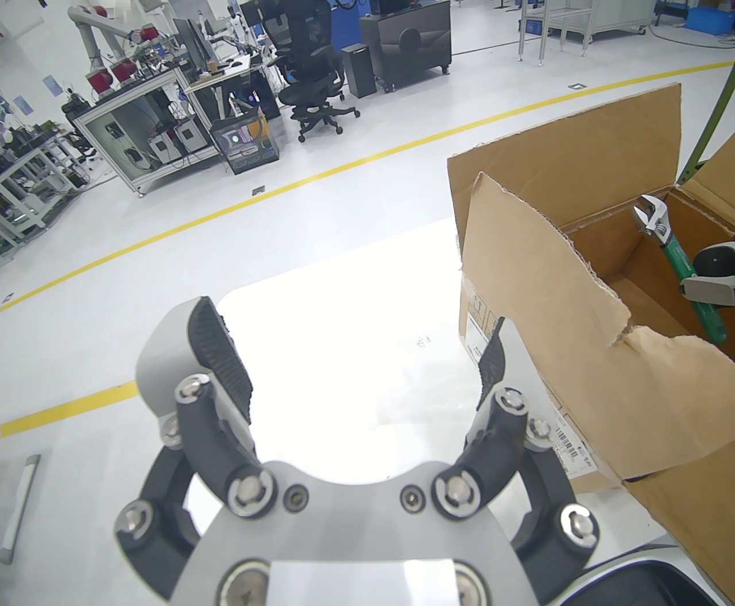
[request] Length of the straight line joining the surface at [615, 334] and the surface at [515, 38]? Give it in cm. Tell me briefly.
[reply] Estimated: 520 cm.
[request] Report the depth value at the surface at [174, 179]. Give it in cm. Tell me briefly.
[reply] 296 cm.
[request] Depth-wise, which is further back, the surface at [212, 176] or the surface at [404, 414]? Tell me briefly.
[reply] The surface at [212, 176], I'd say.
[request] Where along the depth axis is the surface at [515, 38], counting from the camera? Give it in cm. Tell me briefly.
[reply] It's 335 cm away.
